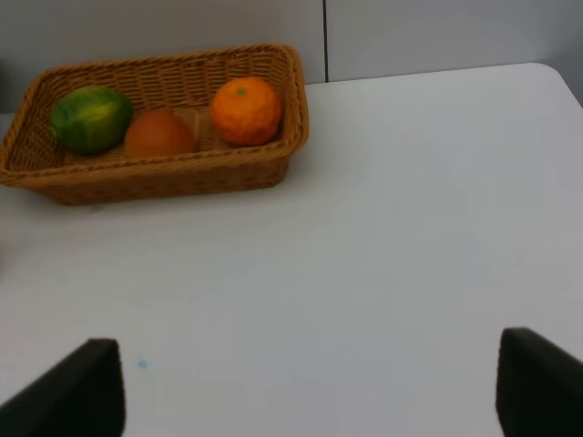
Measured from the camera, the surface at <515, 260> is 48.0 centimeters away.
The surface at <519, 292> has a depth from the camera of 45.5 centimeters.
Comparing the surface at <298, 254> with the surface at <207, 147>, the nearer to the camera is the surface at <298, 254>.
The photo places the surface at <89, 134> at a depth of 57.5 centimeters.
The estimated depth of the surface at <414, 383> from the camera is 40.7 centimeters.
In this image, the depth of the surface at <361, 302> is roughly 46.2 centimeters.
